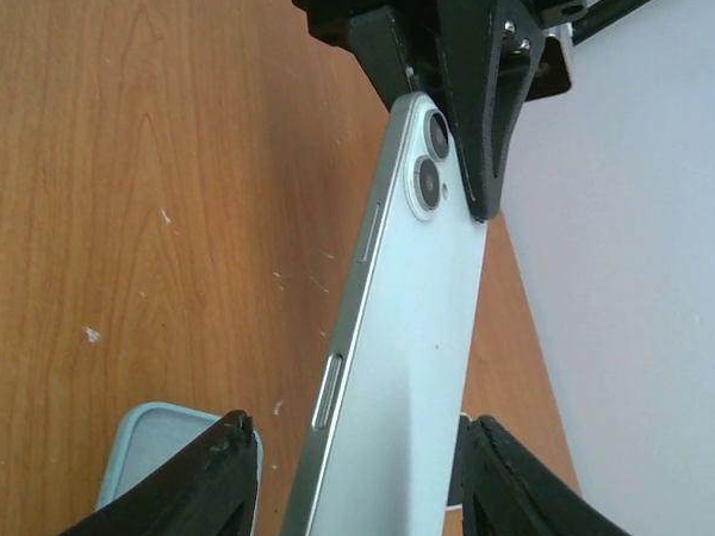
What depth would a depth sensor at the camera report for the point at (x=178, y=446)?
A. 22.6 cm
B. 43.3 cm
C. 83.1 cm
A

From this vantage point, how far off is the point at (x=390, y=134)?
A. 63.6 cm
B. 37.7 cm
C. 13.2 cm
D. 22.3 cm
C

How far away does the point at (x=552, y=250) sit from the point where this was shot?
A. 40.1 cm
B. 23.3 cm
C. 69.3 cm
C

Is it the point at (x=194, y=182) or the point at (x=20, y=143) that's closer to the camera?
A. the point at (x=194, y=182)
B. the point at (x=20, y=143)
B

Would you say the point at (x=443, y=430) lies more than 29 cm from where the camera is?
A. Yes
B. No
B

At what distance from the camera does the point at (x=330, y=199) appear?
A. 39.9 cm
B. 296.9 cm
C. 77.8 cm
D. 152.0 cm
A

